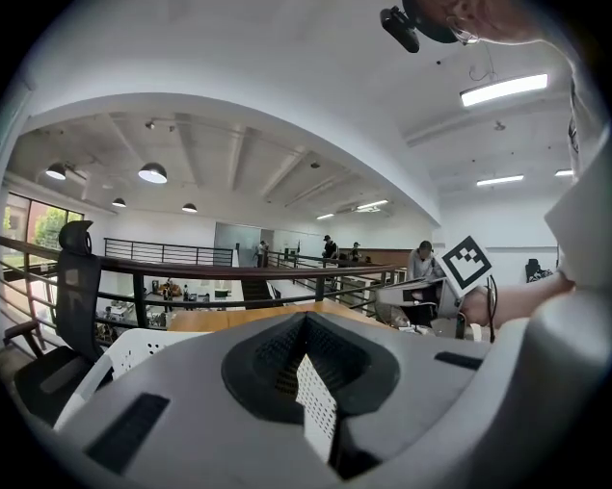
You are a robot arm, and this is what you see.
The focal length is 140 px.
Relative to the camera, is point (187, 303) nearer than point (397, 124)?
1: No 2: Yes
2
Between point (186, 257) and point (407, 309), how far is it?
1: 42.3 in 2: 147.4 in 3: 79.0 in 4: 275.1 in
4
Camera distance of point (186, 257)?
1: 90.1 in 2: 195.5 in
2
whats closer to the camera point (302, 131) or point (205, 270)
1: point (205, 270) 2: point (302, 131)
1
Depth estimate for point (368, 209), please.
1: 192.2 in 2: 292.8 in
1
